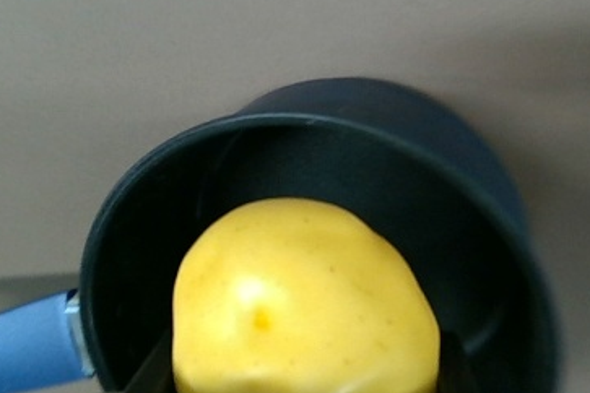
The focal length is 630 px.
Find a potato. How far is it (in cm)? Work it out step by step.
Position in the image: (304, 359)
Edges: (173, 359), (438, 359)
Apparent size = 438 - 173 = 265 px
Actual size ≈ 5.9 cm
Depth = focal length · actual size / apparent size = 630 · 5.9 / 265 = 14.0 cm
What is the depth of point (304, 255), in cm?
14.2
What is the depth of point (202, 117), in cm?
29.3
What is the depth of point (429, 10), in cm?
25.9
